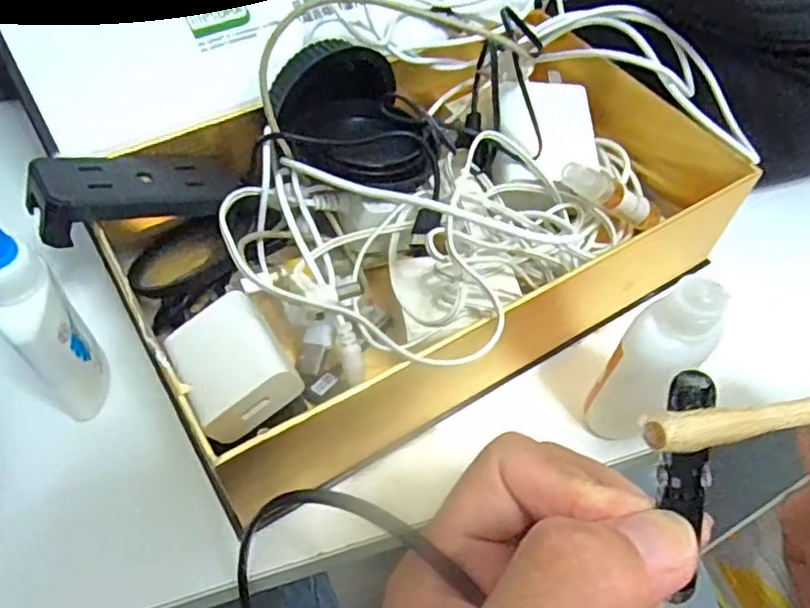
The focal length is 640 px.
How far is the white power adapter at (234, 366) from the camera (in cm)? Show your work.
Endpoints: (197, 314), (264, 422)
True size ≈ 4.9 cm
Size in the image = sqrt((264 - 197)^2 + (422 - 314)^2) = 127 px
Distance = focal length * true size / size in the image = 640 * 4.9 / 127 = 24.7 cm
